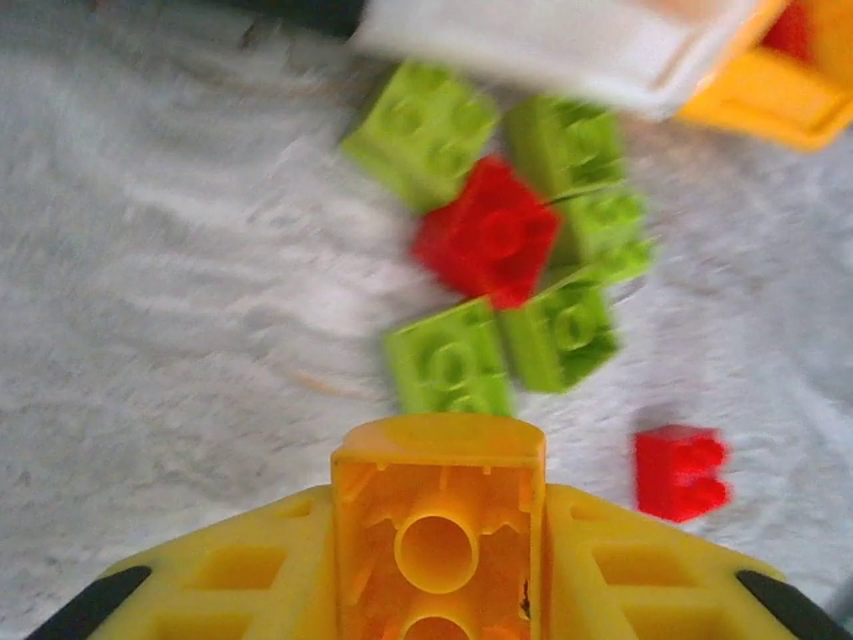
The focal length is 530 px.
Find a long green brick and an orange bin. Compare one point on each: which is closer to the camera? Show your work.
Long green brick: at (445, 359), depth ≈ 15.0 cm
Orange bin: at (775, 96), depth ≈ 20.4 cm
Comparison: 15.0 < 20.4
Answer: long green brick
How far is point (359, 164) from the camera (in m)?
0.147
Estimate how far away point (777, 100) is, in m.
0.207
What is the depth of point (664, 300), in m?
0.225
